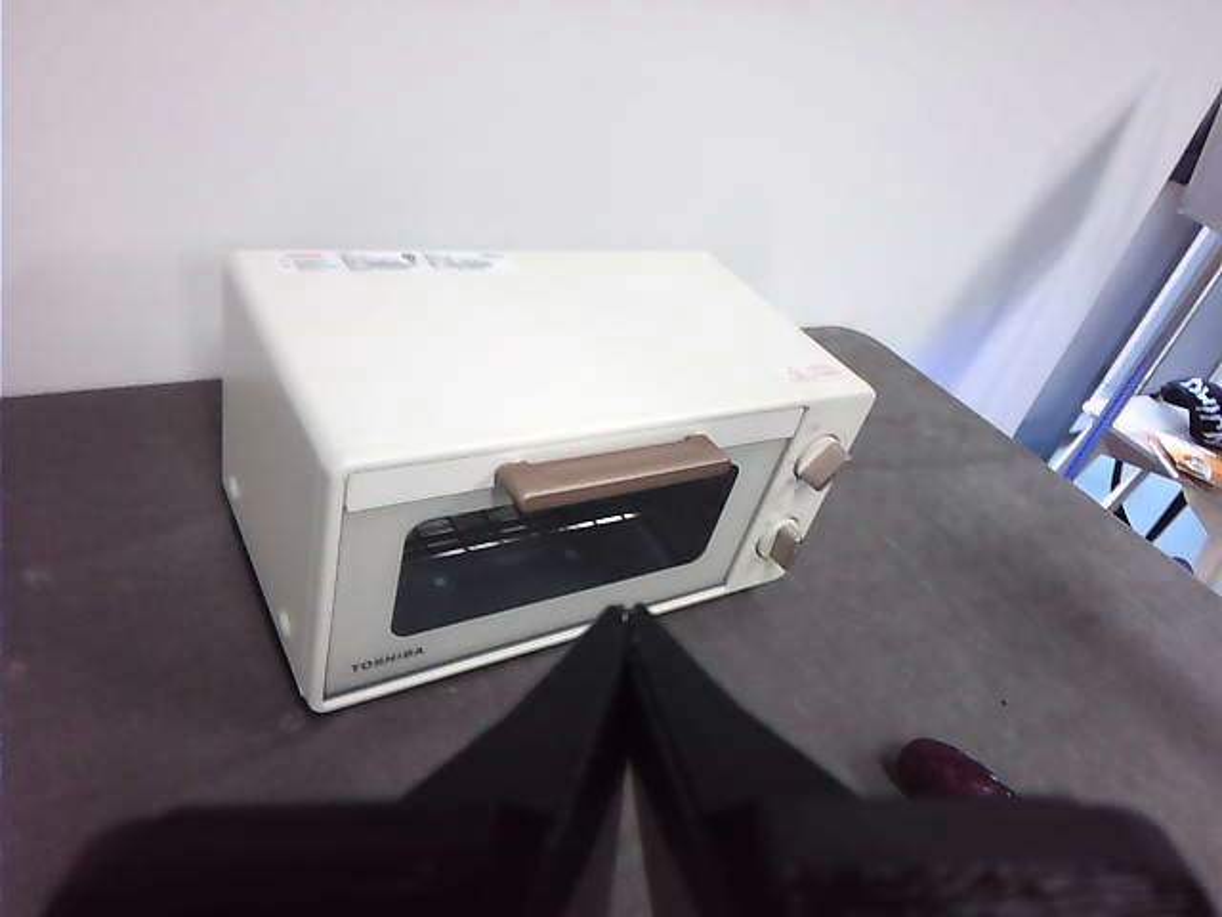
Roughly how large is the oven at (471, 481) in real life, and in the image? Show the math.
Actual size: about 40.3 cm
Endpoints: (224, 481), (835, 481)
Size in pixels = 835 - 224 = 611 px
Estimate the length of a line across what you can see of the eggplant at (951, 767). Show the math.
Actual size: about 6.5 cm
Endpoints: (886, 767), (988, 767)
Size in pixels = 988 - 886 = 102 px
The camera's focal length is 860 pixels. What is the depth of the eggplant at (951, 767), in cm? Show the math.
Depth = focal length * actual size / size in pixels = 860 * 6.5 / 102 = 54.8 cm
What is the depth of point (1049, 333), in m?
1.57
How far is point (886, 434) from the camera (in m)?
0.97
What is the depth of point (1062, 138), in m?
1.21
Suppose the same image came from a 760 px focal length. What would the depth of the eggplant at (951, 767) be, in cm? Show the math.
Depth = focal length * actual size / size in pixels = 760 * 6.5 / 102 = 48.4 cm
